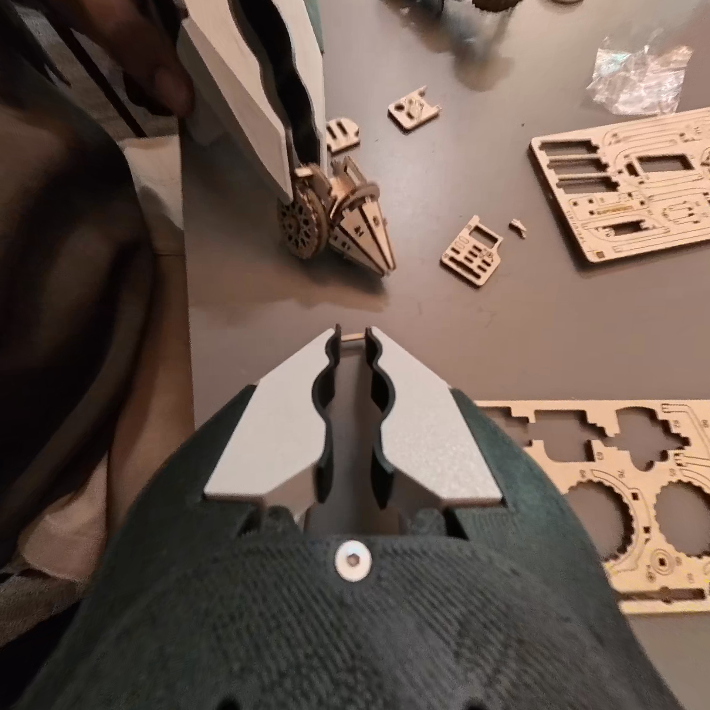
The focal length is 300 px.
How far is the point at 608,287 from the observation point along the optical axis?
0.169 m

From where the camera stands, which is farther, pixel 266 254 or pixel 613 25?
pixel 613 25

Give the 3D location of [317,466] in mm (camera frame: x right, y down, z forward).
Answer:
(-9, 26, 70)

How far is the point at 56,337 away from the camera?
0.553ft

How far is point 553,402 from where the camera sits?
0.149m

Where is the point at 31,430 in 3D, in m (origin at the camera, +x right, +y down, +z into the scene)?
(-0.184, 0.043, 0.169)

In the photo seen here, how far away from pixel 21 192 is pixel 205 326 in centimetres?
11.9

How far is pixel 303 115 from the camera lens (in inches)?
5.44

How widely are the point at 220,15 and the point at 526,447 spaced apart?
0.221m

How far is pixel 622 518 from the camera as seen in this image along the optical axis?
14.1 centimetres

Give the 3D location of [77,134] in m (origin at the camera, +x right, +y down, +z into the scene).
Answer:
(-0.187, -0.149, 0.201)

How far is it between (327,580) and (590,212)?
22.6 cm

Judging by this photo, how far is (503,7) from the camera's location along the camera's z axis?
182 mm

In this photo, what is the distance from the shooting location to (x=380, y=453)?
7.3cm

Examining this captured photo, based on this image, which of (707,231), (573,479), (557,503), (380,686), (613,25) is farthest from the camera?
(613,25)

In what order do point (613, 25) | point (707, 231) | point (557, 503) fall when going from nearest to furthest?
1. point (557, 503)
2. point (707, 231)
3. point (613, 25)

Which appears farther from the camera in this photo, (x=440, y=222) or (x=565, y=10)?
(x=565, y=10)

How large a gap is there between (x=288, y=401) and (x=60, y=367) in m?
0.174

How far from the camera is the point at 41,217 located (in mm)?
165

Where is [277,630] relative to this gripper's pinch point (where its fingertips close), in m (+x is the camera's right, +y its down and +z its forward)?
(-0.011, 0.054, -0.110)

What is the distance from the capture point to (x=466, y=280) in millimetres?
170

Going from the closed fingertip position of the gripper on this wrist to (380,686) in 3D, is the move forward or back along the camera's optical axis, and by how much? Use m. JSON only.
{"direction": "back", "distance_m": 0.115}

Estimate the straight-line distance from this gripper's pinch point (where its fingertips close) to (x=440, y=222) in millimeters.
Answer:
87

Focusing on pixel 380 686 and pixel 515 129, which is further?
pixel 515 129

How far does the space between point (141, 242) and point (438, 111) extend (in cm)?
23.2

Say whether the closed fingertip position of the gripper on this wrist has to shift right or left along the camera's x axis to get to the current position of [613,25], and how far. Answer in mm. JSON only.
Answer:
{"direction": "right", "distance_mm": 188}
